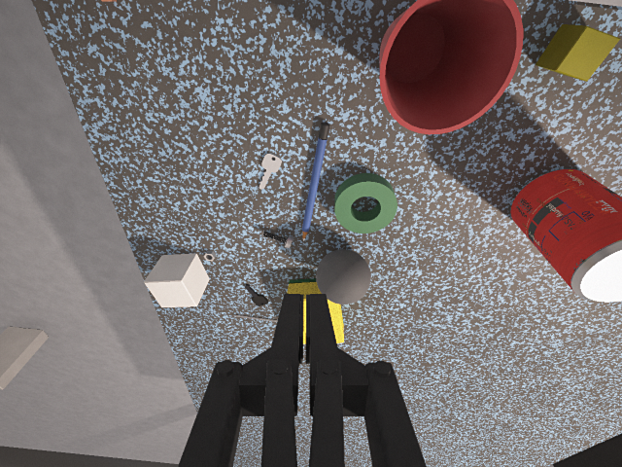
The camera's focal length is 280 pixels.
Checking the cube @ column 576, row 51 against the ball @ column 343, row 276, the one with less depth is the cube.
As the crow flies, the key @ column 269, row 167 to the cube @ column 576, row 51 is 25.8 centimetres.
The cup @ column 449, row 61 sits 21.7 centimetres from the camera.
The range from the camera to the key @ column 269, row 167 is 29.8 centimetres.
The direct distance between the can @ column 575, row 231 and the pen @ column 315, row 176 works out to 22.7 centimetres.
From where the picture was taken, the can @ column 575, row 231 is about 23.1 centimetres away.
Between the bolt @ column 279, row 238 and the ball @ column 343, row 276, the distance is 9.1 centimetres.
